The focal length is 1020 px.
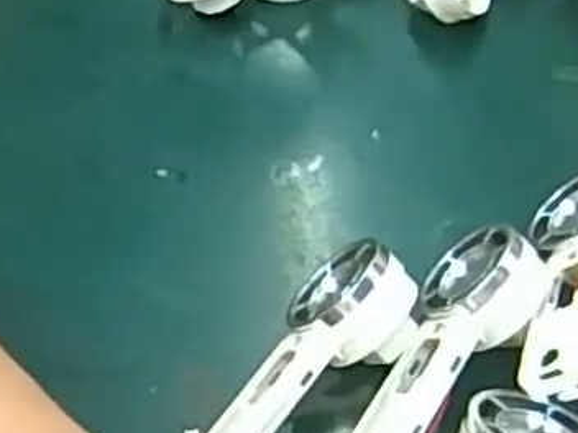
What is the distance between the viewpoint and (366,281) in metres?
0.320

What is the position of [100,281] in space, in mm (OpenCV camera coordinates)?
(-67, 23, 364)

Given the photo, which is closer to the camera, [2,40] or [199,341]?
[199,341]

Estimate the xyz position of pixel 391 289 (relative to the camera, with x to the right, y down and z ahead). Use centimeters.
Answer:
(3.2, 2.3, 31.9)

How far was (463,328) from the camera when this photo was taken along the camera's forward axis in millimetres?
313

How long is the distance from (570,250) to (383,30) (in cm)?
16.2

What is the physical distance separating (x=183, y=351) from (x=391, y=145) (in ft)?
0.409

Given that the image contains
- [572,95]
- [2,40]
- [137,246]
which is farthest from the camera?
[2,40]

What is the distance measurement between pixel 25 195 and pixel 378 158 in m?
0.139

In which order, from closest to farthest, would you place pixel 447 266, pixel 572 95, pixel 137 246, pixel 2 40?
pixel 447 266 < pixel 137 246 < pixel 572 95 < pixel 2 40

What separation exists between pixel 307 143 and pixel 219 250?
0.063 m

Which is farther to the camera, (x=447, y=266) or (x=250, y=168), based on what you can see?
(x=250, y=168)

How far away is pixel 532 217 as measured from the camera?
1.195 feet

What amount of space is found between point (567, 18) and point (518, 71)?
39 mm

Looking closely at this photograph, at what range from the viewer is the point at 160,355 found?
342mm

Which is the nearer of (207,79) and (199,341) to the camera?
(199,341)

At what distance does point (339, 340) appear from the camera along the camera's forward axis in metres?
0.309

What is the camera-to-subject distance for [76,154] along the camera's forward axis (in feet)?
1.352

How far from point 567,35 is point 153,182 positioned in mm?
191

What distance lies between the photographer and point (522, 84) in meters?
0.427

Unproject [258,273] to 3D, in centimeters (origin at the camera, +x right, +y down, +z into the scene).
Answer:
(-1.1, 2.0, 36.4)

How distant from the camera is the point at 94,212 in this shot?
0.391 m

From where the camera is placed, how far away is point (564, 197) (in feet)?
1.175
